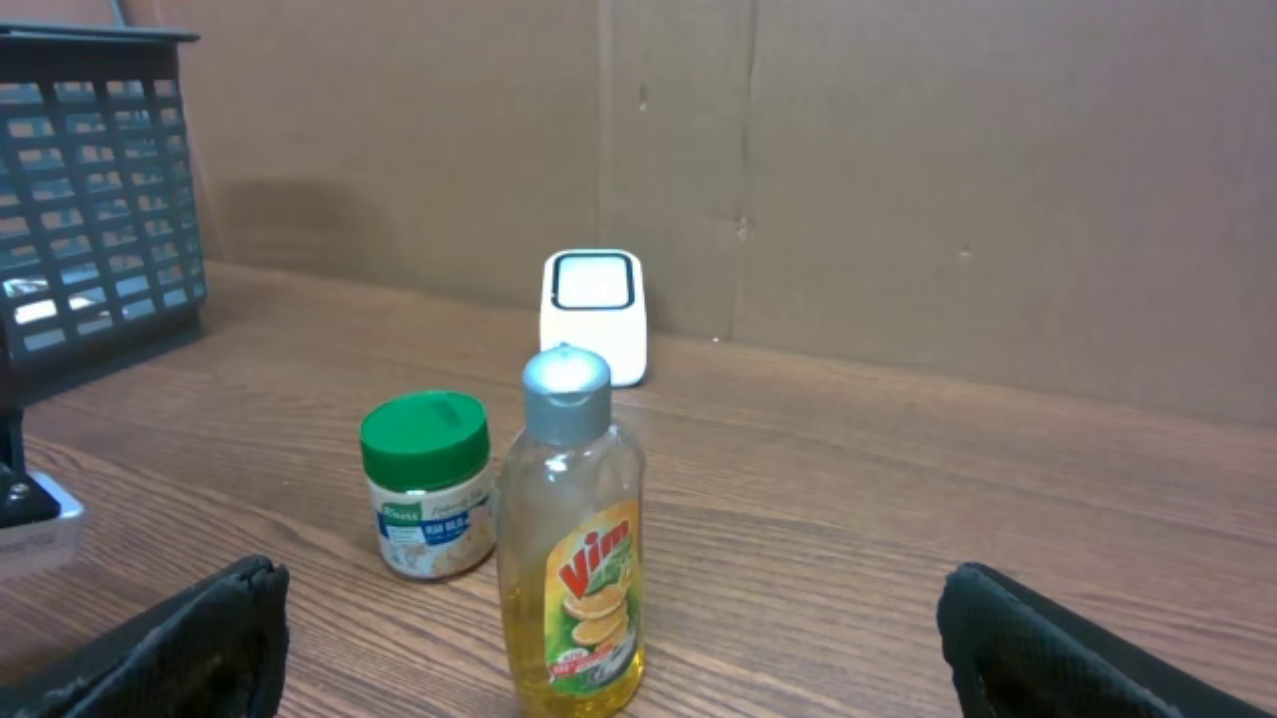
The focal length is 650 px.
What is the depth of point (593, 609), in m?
0.246
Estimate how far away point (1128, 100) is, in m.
0.458
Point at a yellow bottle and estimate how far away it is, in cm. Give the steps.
Position in the image: (569, 485)
Opposite edges: (497, 532), (639, 532)
Apparent size = 639 − 497 = 142 px
Physical size ≈ 5.3 cm
Depth = focal length × physical size ÷ apparent size = 650 × 5.3 ÷ 142 = 24.3 cm
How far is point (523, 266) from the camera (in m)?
0.727
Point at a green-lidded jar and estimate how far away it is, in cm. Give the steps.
Position in the image: (424, 431)
Opposite edges: (418, 394), (444, 576)
Apparent size = √((444 − 418)² + (576 − 394)²) = 184 px
Physical size ≈ 9.9 cm
Depth = focal length × physical size ÷ apparent size = 650 × 9.9 ÷ 184 = 35.0 cm
